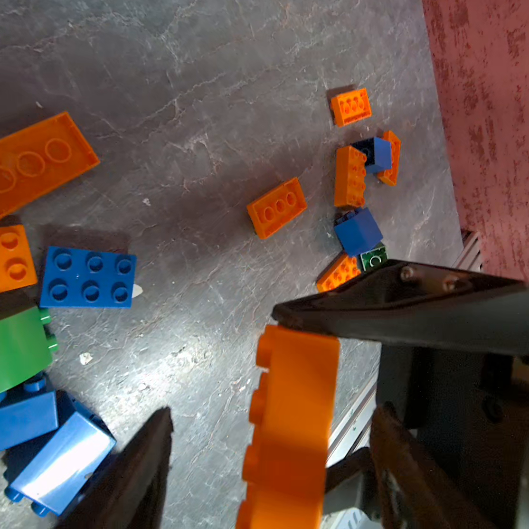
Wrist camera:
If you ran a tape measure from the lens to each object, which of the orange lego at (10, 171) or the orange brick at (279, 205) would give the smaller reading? the orange lego
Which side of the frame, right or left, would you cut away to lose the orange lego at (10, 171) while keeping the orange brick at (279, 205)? left
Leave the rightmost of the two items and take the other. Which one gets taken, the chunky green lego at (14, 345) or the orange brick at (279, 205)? the chunky green lego
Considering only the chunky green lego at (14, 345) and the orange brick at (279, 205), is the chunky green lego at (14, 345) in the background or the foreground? the foreground
